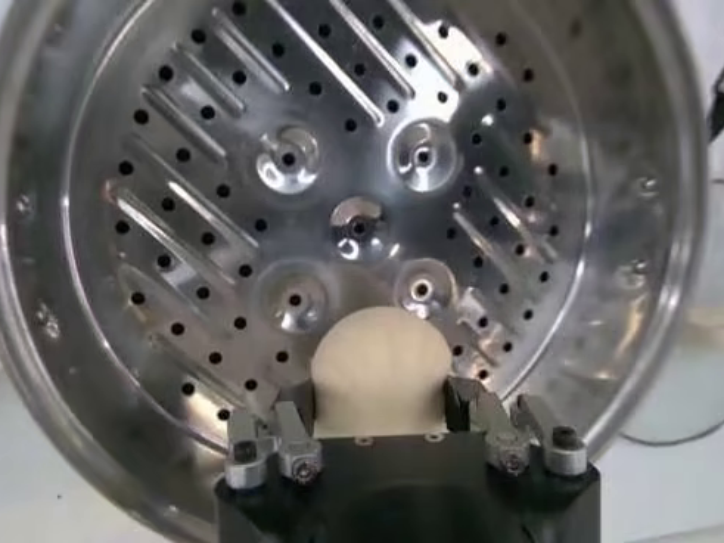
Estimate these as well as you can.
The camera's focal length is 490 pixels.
In this image, which is closer: the surface at 699,86 or the surface at 593,171?
Answer:
surface at 699,86
Guess how far the surface at 251,340 is from the lens. I need it in cm. Digits only.
Answer:
26.5
Can you tell how far the surface at 342,165 is from the camera? I need it in cm. Digits only.
Answer:
25.6
